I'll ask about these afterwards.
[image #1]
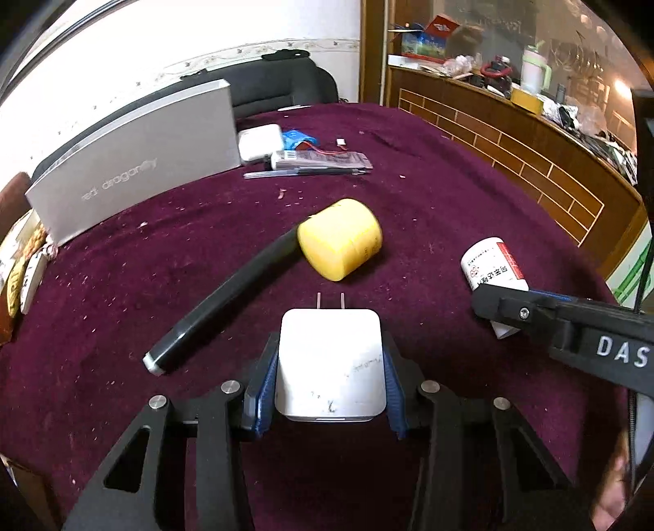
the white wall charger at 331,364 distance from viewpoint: 9.7 cm.
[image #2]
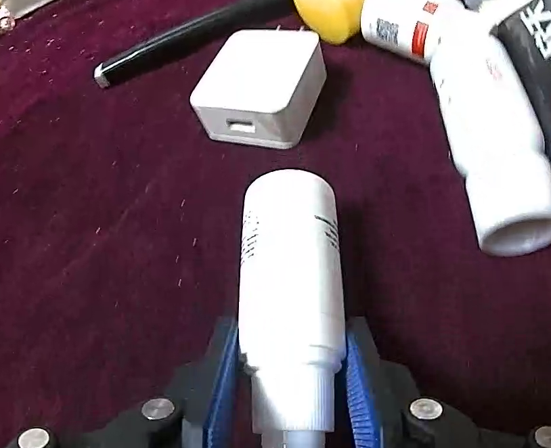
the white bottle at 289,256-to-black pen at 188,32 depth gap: 10.5 cm.
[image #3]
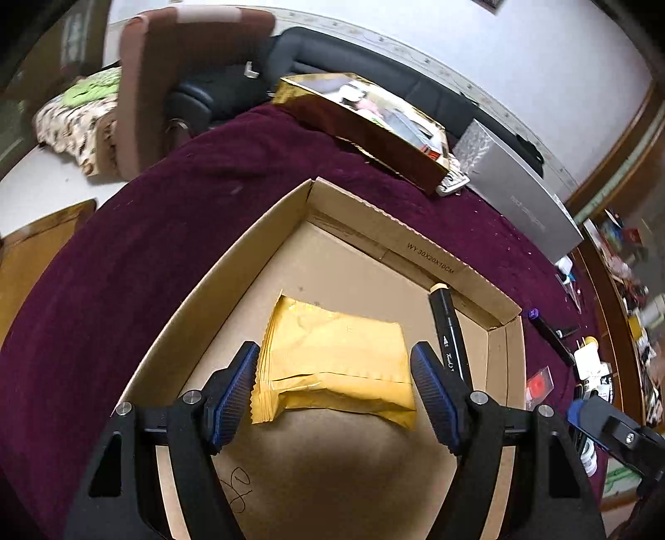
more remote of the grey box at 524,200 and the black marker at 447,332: The grey box.
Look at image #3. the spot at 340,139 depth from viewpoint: 26.8 cm.
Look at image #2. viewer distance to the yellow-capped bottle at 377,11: 16.0 cm.
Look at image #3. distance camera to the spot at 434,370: 8.9 cm.
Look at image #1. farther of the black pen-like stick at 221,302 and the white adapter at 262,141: The white adapter.
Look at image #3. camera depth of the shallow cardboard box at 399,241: 16.6 cm.
